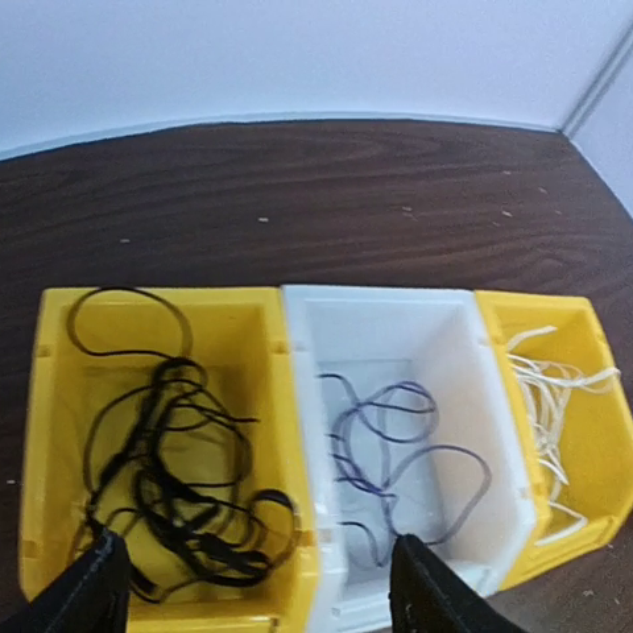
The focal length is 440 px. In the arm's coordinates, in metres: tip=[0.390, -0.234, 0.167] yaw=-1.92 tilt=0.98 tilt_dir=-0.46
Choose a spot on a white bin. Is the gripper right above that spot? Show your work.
White bin: at (380, 336)
Spot straight below the gripper: (219, 565)
Gap right in the image ≈ 0.094 m
Gap up in the image ≈ 0.133 m
Image right, in the arm's axes = (cos(yaw), sin(yaw)) = (cos(-1.92), sin(-1.92)) = (-0.342, -0.940)
Image up, in the arm's axes = (-sin(yaw), cos(yaw)) = (0.940, -0.342)
Move = gap right × image right + gap up × image up = 0.094 × (-0.342, -0.940) + 0.133 × (0.940, -0.342) = (0.093, -0.134) m
Goal = tip + move = (0.390, -0.234) + (0.093, -0.134) = (0.483, -0.368) m
Length of the move = √(0.093² + (-0.134)²) = 0.163 m
Lined up (within 0.02 m)? 0.163 ≥ 0.02, so no
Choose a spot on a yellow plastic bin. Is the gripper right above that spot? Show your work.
Yellow plastic bin: at (236, 322)
Spot straight below the gripper: (219, 565)
Gap right in the image ≈ 0.002 m
Gap up in the image ≈ 0.121 m
Image right, in the arm's axes = (cos(yaw), sin(yaw)) = (cos(-1.92), sin(-1.92)) = (-0.342, -0.940)
Image up, in the arm's axes = (-sin(yaw), cos(yaw)) = (0.940, -0.342)
Move = gap right × image right + gap up × image up = 0.002 × (-0.342, -0.940) + 0.121 × (0.940, -0.342) = (0.113, -0.043) m
Goal = tip + move = (0.390, -0.234) + (0.113, -0.043) = (0.503, -0.277) m
Length of the move = √(0.113² + (-0.043)²) = 0.121 m
Lined up (within 0.02 m)? 0.121 ≥ 0.02, so no
